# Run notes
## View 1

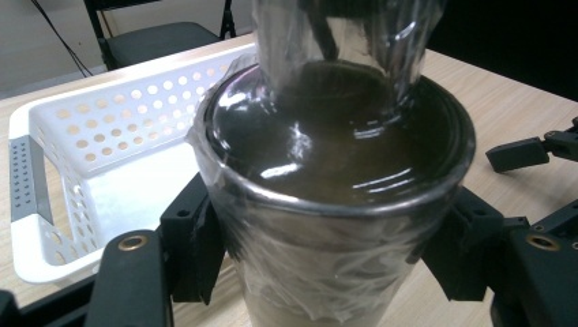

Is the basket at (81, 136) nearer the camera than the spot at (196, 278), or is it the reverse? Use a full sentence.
The nearer to the camera, of the basket at (81, 136) and the spot at (196, 278), is the spot at (196, 278).

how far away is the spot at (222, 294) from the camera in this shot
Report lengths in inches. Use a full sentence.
The range from the camera to the spot at (222, 294) is 8 inches.

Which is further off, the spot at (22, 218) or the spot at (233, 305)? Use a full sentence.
Of the spot at (22, 218) and the spot at (233, 305), the one sitting further away is the spot at (233, 305).

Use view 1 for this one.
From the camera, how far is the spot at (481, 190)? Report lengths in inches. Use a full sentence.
The estimated depth of the spot at (481, 190) from the camera is 10 inches.

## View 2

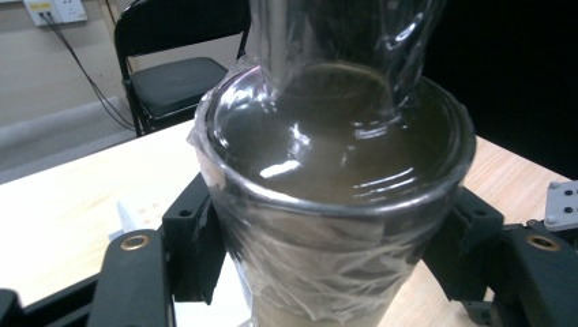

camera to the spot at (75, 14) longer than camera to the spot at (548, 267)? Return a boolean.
True

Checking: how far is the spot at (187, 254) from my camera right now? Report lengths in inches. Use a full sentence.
Along the camera's viewing axis, the spot at (187, 254) is 3 inches out.

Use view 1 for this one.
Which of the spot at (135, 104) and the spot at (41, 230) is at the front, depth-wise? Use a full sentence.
Between the spot at (41, 230) and the spot at (135, 104), the nearer to the camera turns out to be the spot at (41, 230).

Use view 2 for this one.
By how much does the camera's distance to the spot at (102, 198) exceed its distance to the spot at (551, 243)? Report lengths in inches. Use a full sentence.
Compared with the spot at (551, 243), the spot at (102, 198) is farther from the lens by 12 inches.

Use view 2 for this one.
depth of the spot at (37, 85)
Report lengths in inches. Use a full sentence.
The image puts the spot at (37, 85) at a depth of 47 inches.

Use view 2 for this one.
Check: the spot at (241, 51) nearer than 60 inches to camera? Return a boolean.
True

